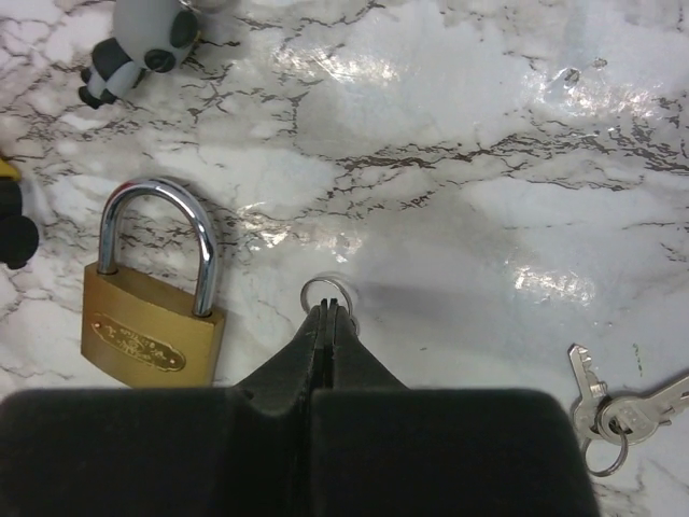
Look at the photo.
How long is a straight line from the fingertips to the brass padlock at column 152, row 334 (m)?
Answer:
I'd put it at 0.086 m.
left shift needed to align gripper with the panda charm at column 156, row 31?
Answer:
Yes
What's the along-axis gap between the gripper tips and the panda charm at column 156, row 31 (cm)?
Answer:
5.9 cm from the fingertips.
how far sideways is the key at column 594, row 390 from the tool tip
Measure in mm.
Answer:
Roughly 98 mm right for the key at column 594, row 390.
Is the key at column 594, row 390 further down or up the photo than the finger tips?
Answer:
The key at column 594, row 390 is further down in the photo.
